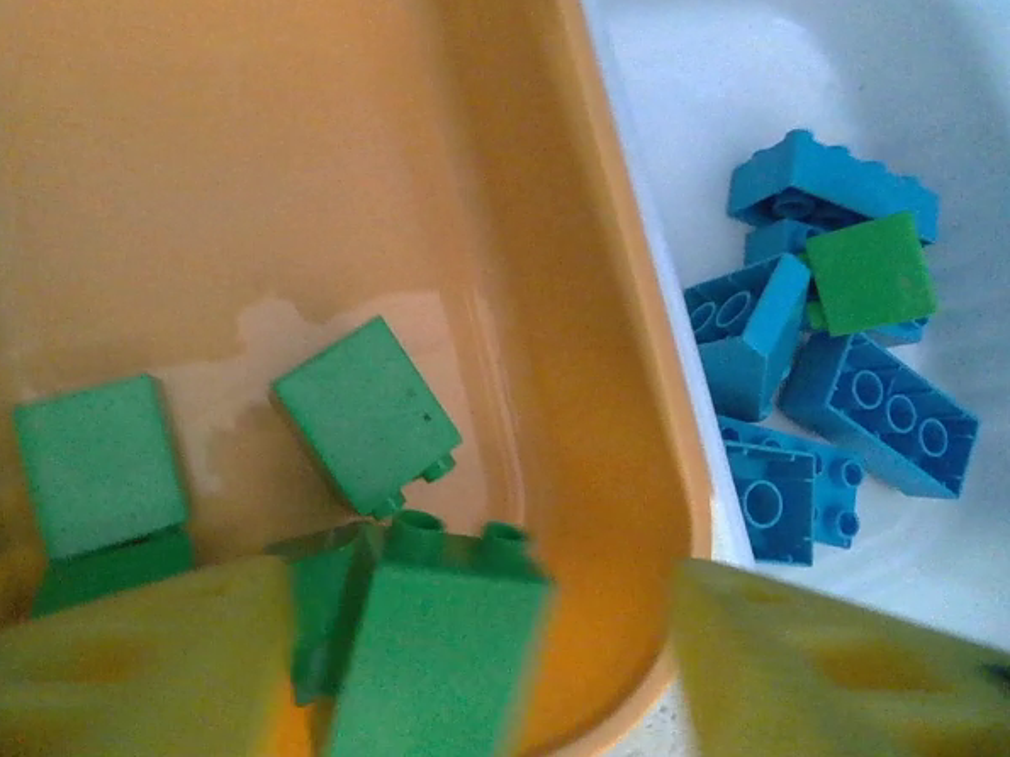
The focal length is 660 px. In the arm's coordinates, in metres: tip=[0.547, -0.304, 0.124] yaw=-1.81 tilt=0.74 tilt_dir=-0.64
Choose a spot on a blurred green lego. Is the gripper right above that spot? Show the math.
Blurred green lego: at (435, 639)
Where the gripper would land: (475, 591)
Error right in the image ≈ -0.007 m
Error up in the image ≈ -0.006 m
Image right, in the arm's axes = (cos(yaw), sin(yaw)) = (cos(-1.81), sin(-1.81)) = (-0.237, -0.972)
Image up, in the arm's axes = (-sin(yaw), cos(yaw)) = (0.972, -0.237)
Move = error right * image right + error up * image up = -0.007 * (-0.237, -0.972) + (-0.006) * (0.972, -0.237) = (-0.004, 0.008) m
Goal = tip + move = (0.547, -0.304) + (-0.004, 0.008) = (0.543, -0.296) m
Distance to move = sqrt((-0.004)^2 + 0.008^2) = 0.009 m
Lined up (within 0.02 m)? 0.009 < 0.02, so yes
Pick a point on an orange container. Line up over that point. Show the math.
Orange container: at (637, 369)
Where the gripper would land: (475, 591)
Error right in the image ≈ 0.054 m
Error up in the image ≈ 0.041 m
Image right, in the arm's axes = (cos(yaw), sin(yaw)) = (cos(-1.81), sin(-1.81)) = (-0.237, -0.972)
Image up, in the arm's axes = (-sin(yaw), cos(yaw)) = (0.972, -0.237)
Move = error right * image right + error up * image up = 0.054 * (-0.237, -0.972) + 0.041 * (0.972, -0.237) = (0.027, -0.062) m
Goal = tip + move = (0.547, -0.304) + (0.027, -0.062) = (0.574, -0.366) m
Distance to move = sqrt(0.027^2 + (-0.062)^2) = 0.068 m
Lined up to begin with (within 0.02 m)? 0.068 >= 0.02, so no
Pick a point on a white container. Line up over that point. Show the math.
White container: at (688, 44)
Where the gripper would land: (475, 591)
Error right in the image ≈ 0.111 m
Error up in the image ≈ 0.171 m
Image right, in the arm's axes = (cos(yaw), sin(yaw)) = (cos(-1.81), sin(-1.81)) = (-0.237, -0.972)
Image up, in the arm's axes = (-sin(yaw), cos(yaw)) = (0.972, -0.237)
Move = error right * image right + error up * image up = 0.111 * (-0.237, -0.972) + 0.171 * (0.972, -0.237) = (0.140, -0.148) m
Goal = tip + move = (0.547, -0.304) + (0.140, -0.148) = (0.687, -0.452) m
Distance to move = sqrt(0.140^2 + (-0.148)^2) = 0.204 m
Lined up to begin with (within 0.02 m)? 0.204 >= 0.02, so no
